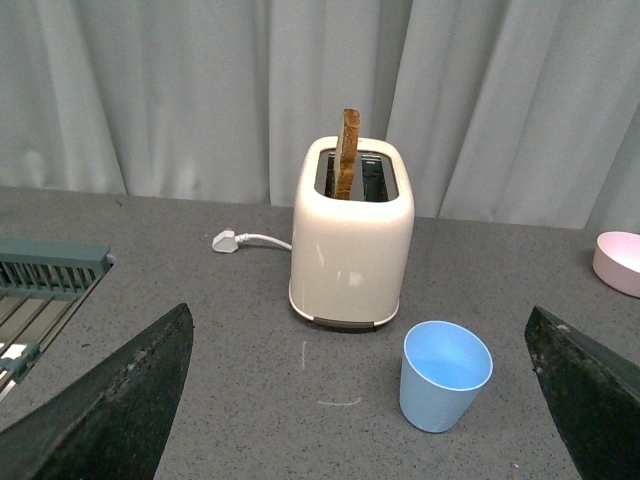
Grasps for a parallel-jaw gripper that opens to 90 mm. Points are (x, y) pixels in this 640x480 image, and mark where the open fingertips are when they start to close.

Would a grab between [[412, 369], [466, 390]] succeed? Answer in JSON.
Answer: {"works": false, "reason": "too_narrow"}

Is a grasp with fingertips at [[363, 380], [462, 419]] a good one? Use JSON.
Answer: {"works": false, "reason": "finger_hits_object"}

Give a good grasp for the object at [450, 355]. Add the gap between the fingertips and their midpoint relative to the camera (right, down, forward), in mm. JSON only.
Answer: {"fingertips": [[395, 351], [491, 391]], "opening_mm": 90, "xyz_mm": [112, 115, 367]}

